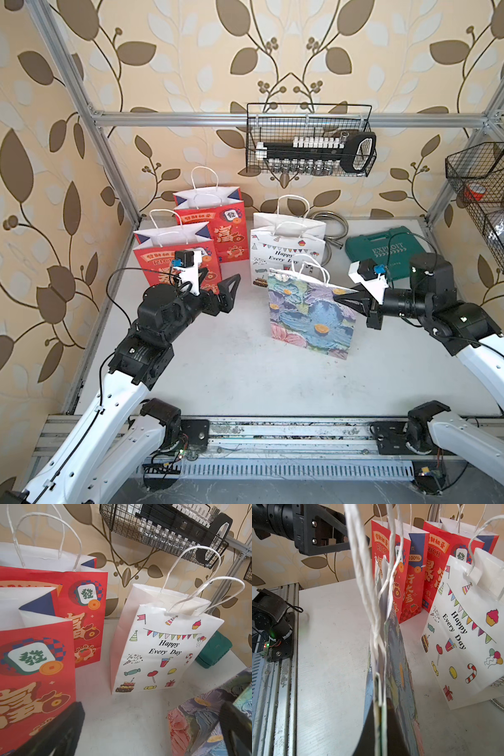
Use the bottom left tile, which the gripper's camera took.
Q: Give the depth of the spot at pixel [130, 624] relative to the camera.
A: About 0.278 meters.
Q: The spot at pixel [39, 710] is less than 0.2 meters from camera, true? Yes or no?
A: No.
